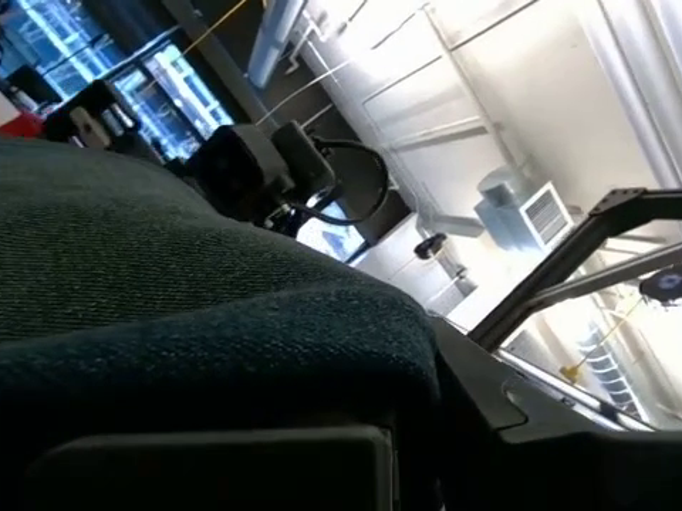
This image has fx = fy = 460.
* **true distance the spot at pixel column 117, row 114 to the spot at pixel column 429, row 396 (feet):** 1
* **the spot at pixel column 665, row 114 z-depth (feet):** 4
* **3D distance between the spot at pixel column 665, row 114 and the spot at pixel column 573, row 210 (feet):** 5
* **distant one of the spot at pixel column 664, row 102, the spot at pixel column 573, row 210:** spot at pixel column 573, row 210
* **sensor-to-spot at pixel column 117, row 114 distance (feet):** 1
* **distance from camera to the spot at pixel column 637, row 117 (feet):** 5
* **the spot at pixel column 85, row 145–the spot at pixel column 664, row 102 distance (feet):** 5
